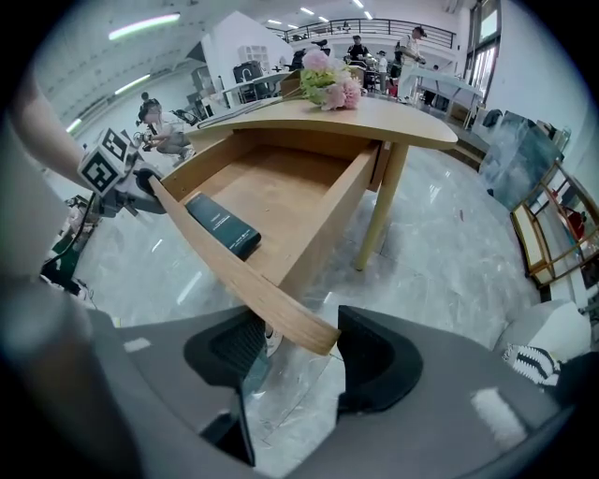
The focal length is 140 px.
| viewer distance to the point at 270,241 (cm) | 15 |
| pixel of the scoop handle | no scoop handle in this image |
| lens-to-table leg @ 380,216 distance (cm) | 31 |
